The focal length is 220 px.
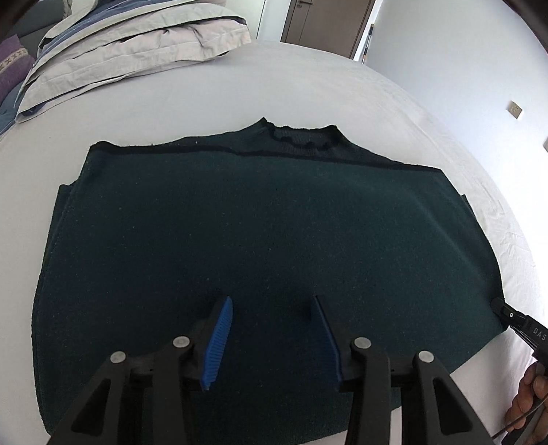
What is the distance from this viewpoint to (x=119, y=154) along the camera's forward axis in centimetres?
17.0

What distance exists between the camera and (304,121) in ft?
0.97

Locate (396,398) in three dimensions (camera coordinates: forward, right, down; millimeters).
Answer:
(86, 74, 102)

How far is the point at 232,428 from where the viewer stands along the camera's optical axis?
0.07 metres

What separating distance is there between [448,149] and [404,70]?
5.705 feet

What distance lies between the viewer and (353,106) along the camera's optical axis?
1.281ft

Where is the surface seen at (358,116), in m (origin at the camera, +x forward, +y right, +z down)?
(0.360, 0.155, -0.198)

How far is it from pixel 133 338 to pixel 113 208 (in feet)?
0.32

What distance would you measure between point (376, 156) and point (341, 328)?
0.24 meters

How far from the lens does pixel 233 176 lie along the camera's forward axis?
0.560ft

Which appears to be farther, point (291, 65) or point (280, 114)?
point (291, 65)

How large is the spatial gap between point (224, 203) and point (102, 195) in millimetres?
104

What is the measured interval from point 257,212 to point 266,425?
0.13 m

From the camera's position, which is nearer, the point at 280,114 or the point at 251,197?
the point at 251,197

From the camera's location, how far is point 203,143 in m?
0.20

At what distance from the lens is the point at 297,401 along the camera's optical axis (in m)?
0.09

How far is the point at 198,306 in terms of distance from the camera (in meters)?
0.11

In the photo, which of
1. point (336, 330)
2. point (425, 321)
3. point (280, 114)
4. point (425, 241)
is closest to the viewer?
point (336, 330)

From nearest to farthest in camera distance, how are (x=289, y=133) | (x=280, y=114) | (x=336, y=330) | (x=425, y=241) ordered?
(x=336, y=330) < (x=425, y=241) < (x=289, y=133) < (x=280, y=114)

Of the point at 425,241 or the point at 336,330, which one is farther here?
the point at 425,241

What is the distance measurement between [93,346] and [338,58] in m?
1.30

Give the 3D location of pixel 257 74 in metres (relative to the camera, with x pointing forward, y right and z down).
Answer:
(0.410, -0.034, -0.324)

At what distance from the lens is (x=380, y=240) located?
15.8 cm
